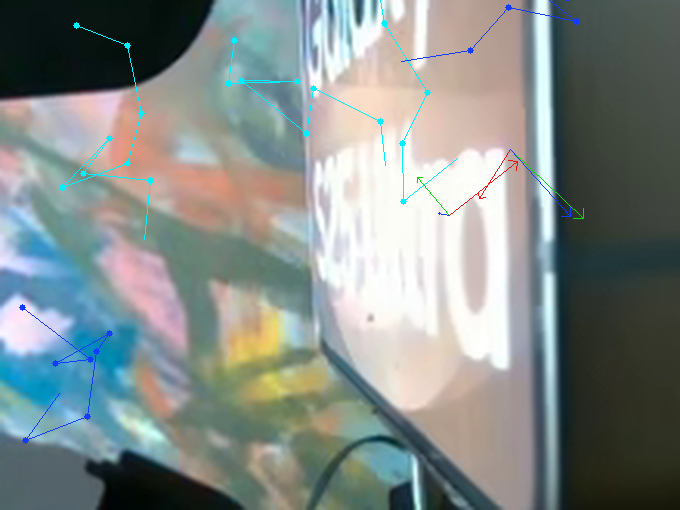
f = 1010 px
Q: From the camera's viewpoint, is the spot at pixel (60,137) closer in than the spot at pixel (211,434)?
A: yep
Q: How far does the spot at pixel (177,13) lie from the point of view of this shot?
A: 8.6 inches
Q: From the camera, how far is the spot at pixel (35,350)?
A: 54.7 inches
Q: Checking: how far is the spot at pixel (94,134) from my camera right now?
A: 42.9 inches
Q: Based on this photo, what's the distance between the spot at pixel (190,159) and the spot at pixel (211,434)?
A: 19.8 inches
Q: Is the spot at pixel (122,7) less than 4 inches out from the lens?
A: nope
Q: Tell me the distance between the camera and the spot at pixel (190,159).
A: 42.5 inches
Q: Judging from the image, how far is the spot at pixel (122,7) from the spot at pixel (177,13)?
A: 0.4 inches
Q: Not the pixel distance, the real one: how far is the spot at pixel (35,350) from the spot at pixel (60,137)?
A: 15.8 inches
